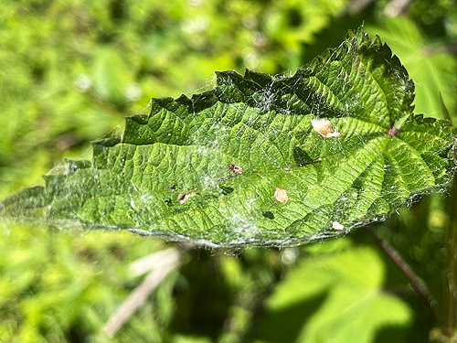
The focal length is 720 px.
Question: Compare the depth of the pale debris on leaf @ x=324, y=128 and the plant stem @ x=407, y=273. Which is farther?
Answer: The plant stem is the farther one.

